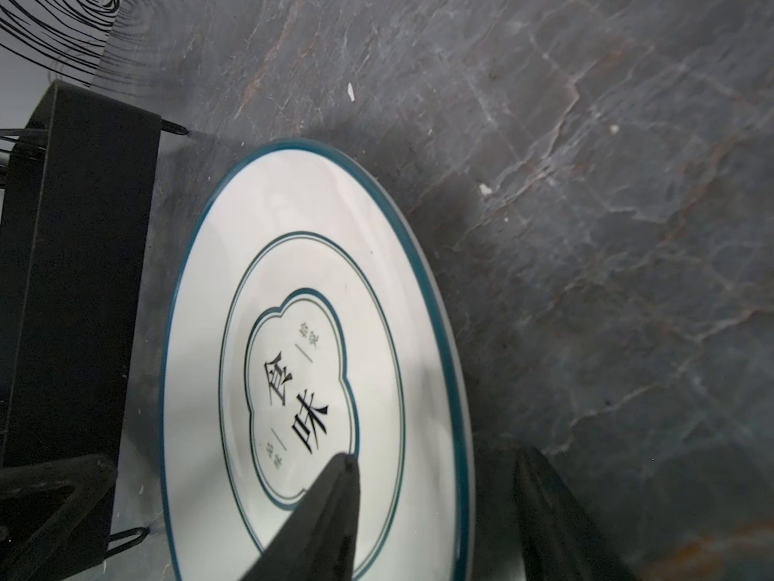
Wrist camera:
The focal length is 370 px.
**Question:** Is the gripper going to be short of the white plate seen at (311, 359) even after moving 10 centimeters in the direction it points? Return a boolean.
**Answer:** False

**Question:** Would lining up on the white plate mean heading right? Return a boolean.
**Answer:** False

